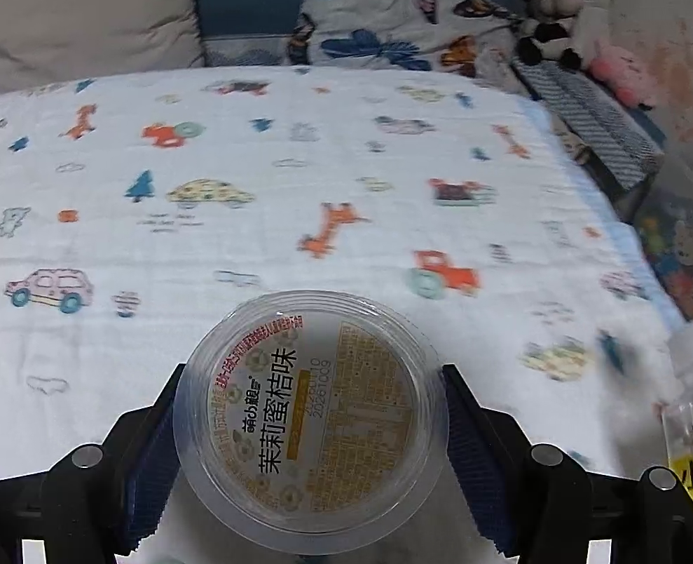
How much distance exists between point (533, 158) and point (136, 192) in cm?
32.8

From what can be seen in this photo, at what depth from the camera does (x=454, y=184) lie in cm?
30.5

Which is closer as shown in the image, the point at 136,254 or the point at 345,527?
the point at 345,527

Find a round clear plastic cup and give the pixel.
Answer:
(312,420)

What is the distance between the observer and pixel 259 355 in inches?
4.33

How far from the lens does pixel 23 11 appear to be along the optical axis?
1.926 feet

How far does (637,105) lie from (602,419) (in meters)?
1.083

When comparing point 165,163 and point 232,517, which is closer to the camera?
point 232,517

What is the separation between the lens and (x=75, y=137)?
26.8 centimetres

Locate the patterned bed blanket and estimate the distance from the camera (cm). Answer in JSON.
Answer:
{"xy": [245, 178], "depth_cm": 26.8}

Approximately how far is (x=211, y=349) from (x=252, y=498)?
1.60 inches

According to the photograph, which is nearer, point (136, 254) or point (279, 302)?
point (279, 302)

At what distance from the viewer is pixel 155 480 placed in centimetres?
8.0

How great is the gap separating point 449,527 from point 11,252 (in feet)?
0.886

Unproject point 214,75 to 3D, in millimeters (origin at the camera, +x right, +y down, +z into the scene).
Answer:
(-120, -191, 354)

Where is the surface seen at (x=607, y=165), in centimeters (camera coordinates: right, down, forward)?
(62.8, -26.5, 86.6)

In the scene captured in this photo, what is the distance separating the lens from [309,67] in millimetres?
392

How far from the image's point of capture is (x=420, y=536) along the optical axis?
154 millimetres

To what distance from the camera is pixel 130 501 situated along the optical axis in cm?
6.5
